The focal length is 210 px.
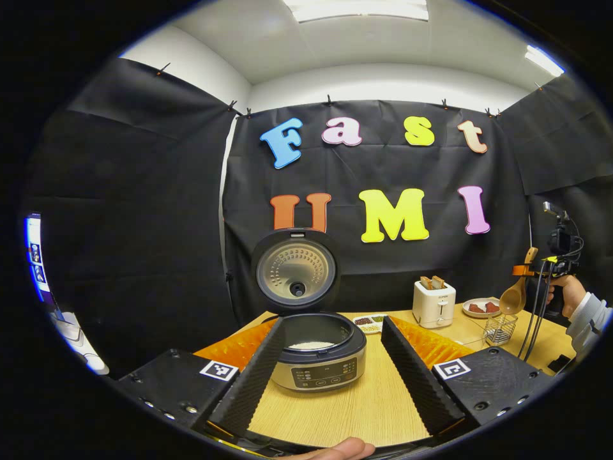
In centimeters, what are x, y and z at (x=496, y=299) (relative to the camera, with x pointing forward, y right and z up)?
(55.5, 82.6, -36.2)

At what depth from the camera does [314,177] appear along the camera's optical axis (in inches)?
42.50

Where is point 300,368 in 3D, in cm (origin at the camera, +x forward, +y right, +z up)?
(26.7, -2.2, -26.1)

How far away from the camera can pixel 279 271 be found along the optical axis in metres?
0.491

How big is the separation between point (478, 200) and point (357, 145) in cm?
78.2

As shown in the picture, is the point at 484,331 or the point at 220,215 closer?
the point at 484,331

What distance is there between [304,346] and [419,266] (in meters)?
0.729

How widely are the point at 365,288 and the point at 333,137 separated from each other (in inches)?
37.64

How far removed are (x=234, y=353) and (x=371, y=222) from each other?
982 millimetres

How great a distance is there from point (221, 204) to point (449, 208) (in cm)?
127.7

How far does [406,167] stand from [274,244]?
2.968 feet

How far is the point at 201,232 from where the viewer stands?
0.982 m

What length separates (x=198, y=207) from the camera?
3.210 feet

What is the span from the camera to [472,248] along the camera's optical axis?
32.06 inches

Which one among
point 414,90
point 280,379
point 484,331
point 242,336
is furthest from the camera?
point 414,90

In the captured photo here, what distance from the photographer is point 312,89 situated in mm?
1220

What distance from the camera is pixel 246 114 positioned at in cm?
125.6

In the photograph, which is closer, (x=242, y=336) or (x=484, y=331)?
(x=242, y=336)

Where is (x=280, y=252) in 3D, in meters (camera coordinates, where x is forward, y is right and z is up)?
(0.474, -0.062, -0.060)

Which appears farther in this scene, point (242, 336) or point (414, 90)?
point (414, 90)

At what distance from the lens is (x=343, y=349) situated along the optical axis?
0.303m

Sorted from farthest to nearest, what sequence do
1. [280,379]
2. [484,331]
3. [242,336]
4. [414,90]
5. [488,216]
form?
[414,90]
[488,216]
[484,331]
[280,379]
[242,336]

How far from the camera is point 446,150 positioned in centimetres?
91.1
